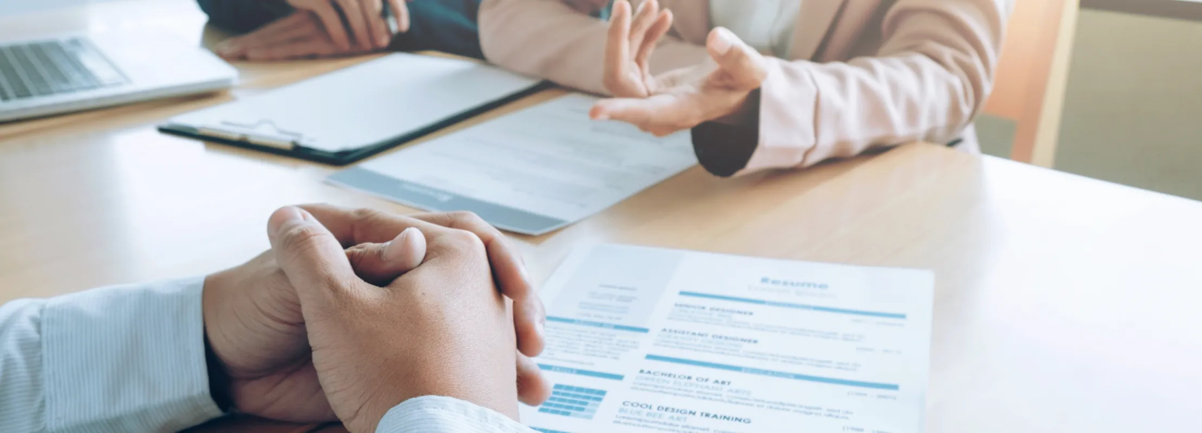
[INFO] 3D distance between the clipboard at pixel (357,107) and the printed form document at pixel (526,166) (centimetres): 26.1
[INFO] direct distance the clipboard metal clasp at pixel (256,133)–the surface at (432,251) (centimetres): 47.9
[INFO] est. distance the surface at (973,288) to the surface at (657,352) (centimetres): 23.4
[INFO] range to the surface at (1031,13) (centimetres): 138.2
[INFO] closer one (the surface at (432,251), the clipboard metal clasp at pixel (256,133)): surface at (432,251)
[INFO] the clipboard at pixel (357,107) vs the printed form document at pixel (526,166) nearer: printed form document
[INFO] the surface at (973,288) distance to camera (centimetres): 94.0
